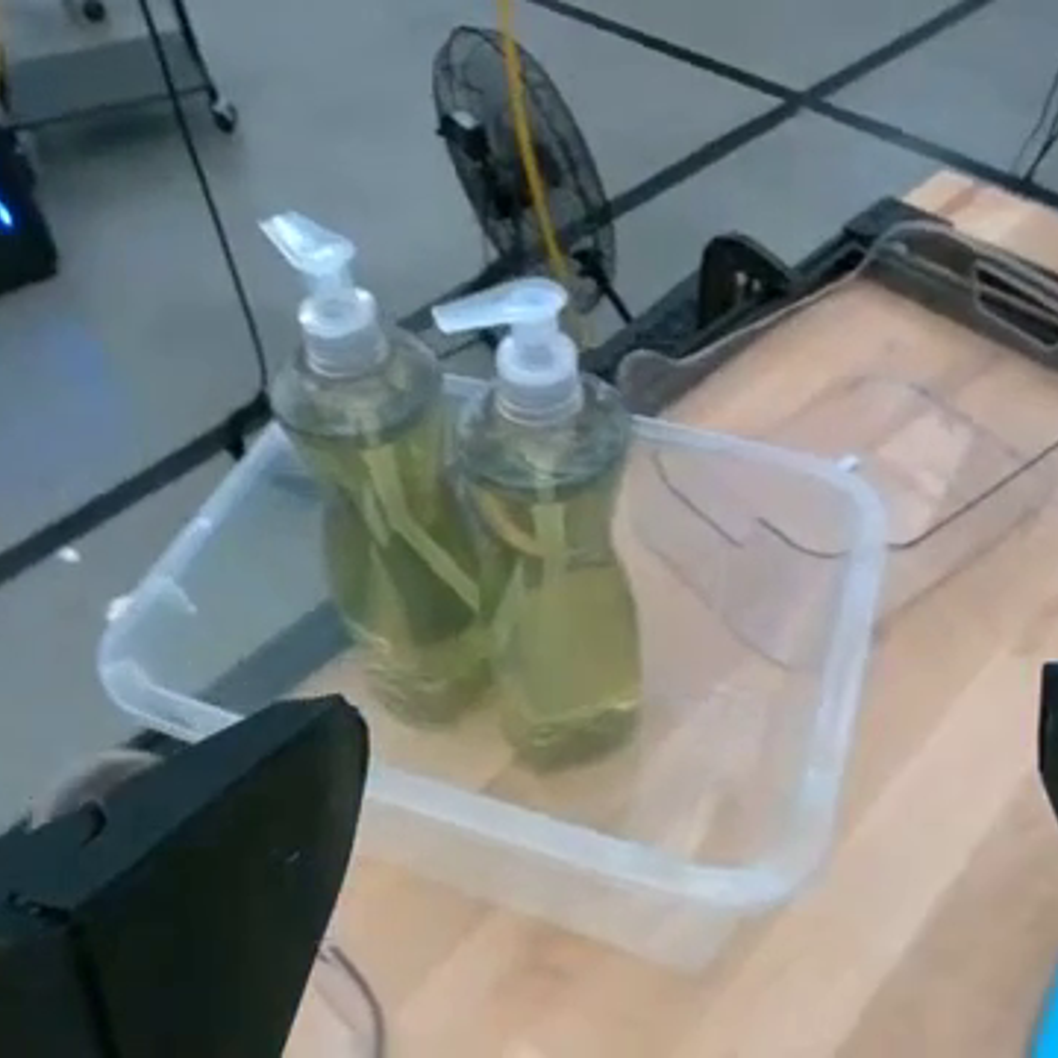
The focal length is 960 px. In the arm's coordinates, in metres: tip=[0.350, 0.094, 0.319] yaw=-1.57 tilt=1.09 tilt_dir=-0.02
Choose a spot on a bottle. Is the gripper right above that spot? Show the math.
Bottle: pixel (548, 427)
Spot straight below the gripper: below the image
Error right in the image ≈ -0.025 m
Error up in the image ≈ 0.178 m
Image right, in the arm's axes = (cos(yaw), sin(yaw)) = (cos(-1.57), sin(-1.57)) = (0.001, -1.000)
Image up, in the arm's axes = (-sin(yaw), cos(yaw)) = (1.000, 0.001)
Move = error right × image right + error up × image up = -0.025 × (0.001, -1.000) + 0.178 × (1.000, 0.001) = (0.178, 0.025) m
Target = tip + move = (0.350, 0.094) + (0.178, 0.025) = (0.528, 0.119) m
Length of the move = √(0.178² + 0.025²) = 0.180 m
Lined up (within 0.02 m)? 0.180 ≥ 0.02, so no
